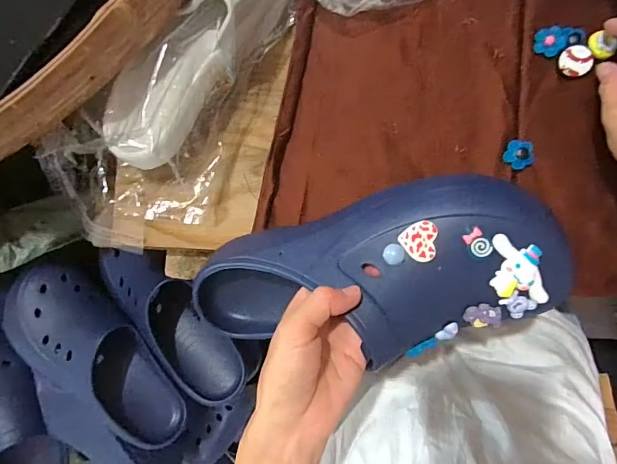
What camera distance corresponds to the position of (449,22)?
0.390 meters

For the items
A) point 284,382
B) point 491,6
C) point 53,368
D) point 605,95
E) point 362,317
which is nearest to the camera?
point 284,382

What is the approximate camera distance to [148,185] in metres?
0.415

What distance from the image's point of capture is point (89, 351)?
1.746ft

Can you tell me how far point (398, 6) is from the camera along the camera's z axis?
0.388 m

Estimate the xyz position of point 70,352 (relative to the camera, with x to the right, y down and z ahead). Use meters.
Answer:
(-0.298, 0.151, 0.529)

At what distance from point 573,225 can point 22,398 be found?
2.433 feet

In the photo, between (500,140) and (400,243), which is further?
(500,140)

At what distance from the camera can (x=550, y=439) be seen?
0.401 m

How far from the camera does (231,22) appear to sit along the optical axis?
336 mm

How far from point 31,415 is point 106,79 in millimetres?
550

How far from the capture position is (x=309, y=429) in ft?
0.866

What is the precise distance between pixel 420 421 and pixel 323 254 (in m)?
0.195

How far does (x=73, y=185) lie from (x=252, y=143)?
207mm

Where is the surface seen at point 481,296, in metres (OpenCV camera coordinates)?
(0.127, 0.047, 0.309)

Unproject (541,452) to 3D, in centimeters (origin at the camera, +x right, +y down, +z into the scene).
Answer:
(21.2, 20.0, 38.4)

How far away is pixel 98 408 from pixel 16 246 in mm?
455

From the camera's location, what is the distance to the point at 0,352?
593mm

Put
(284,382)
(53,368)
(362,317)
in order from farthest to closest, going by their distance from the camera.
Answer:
(53,368)
(362,317)
(284,382)

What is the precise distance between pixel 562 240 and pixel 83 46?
1.255ft

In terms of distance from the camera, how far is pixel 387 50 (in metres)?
0.398

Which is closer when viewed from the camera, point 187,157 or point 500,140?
point 500,140

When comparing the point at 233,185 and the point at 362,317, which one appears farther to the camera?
the point at 233,185
